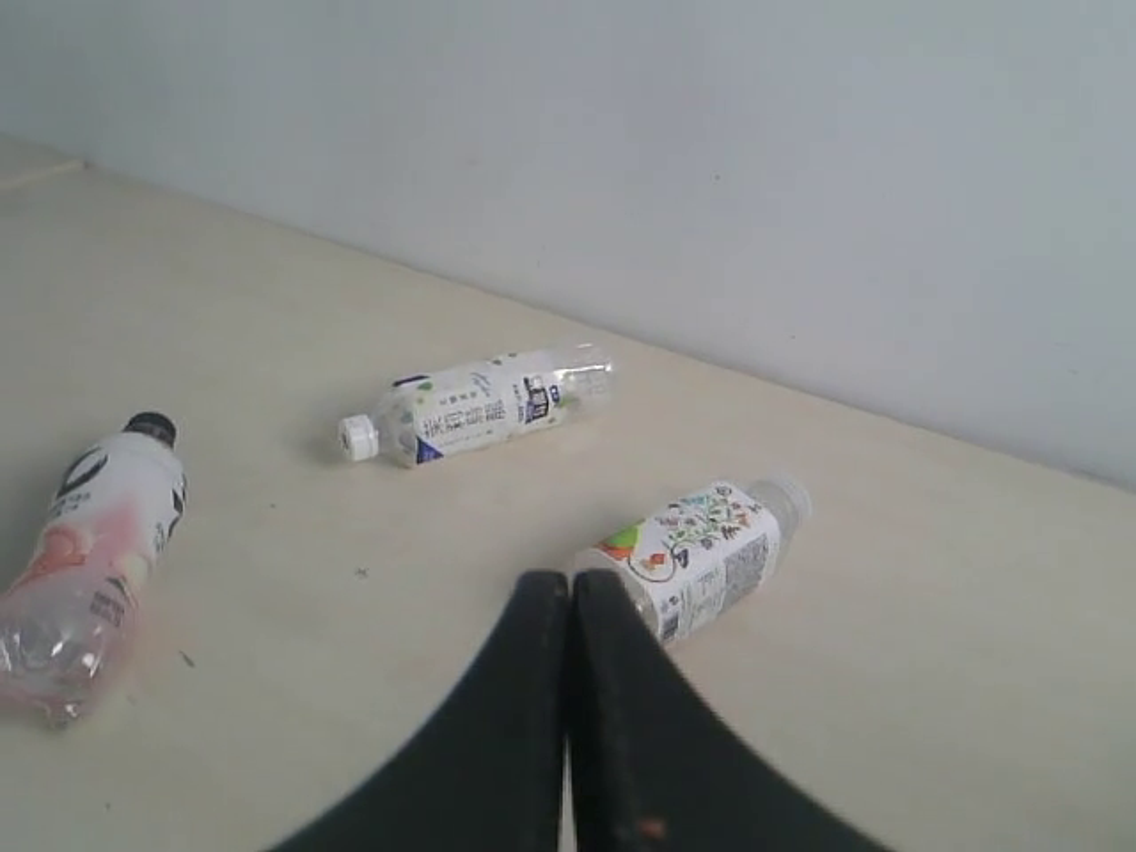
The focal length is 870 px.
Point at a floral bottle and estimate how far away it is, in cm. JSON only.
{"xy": [702, 549], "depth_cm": 49.3}
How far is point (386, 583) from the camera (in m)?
0.534
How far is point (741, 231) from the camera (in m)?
0.748
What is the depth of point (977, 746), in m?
0.480
